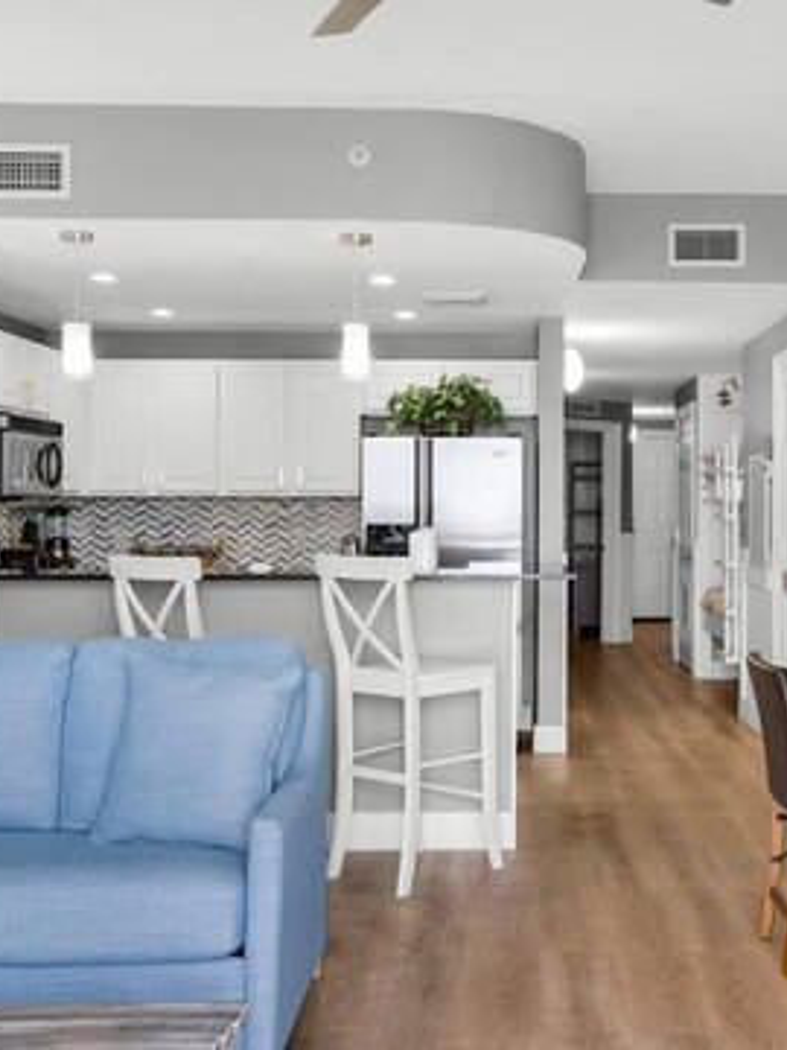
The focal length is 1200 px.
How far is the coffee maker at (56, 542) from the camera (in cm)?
704.1
